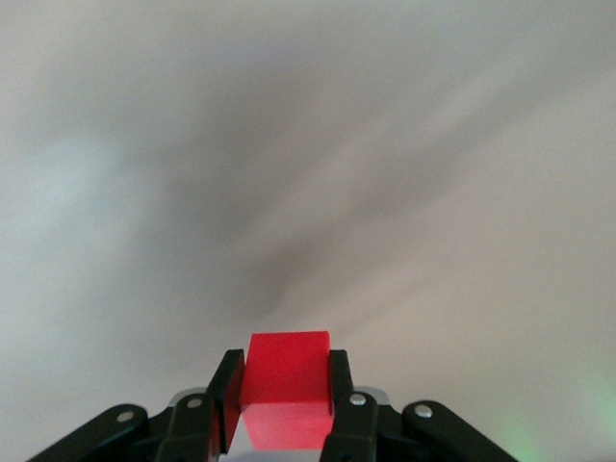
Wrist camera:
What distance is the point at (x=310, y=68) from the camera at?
19.2 cm

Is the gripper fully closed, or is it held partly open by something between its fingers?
Held partly open

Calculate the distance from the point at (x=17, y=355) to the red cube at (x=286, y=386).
28.9 cm

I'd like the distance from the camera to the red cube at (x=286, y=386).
14.4 cm

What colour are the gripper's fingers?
Black

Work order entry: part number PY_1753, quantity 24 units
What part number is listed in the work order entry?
PY_1753

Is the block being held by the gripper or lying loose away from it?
Held by the gripper

